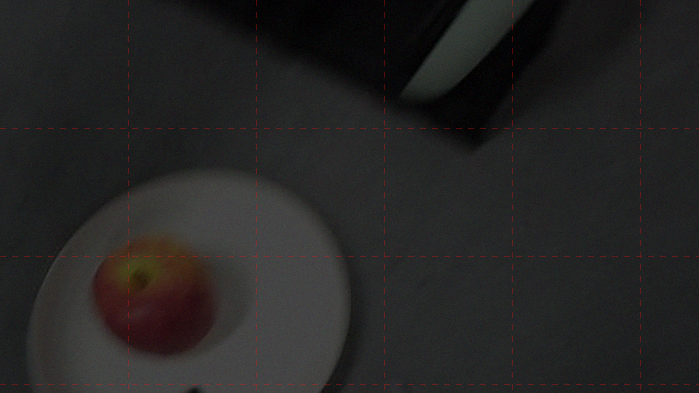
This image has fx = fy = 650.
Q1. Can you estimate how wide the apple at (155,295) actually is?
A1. 0.075 m.

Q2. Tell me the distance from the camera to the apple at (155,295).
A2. 0.379 m.

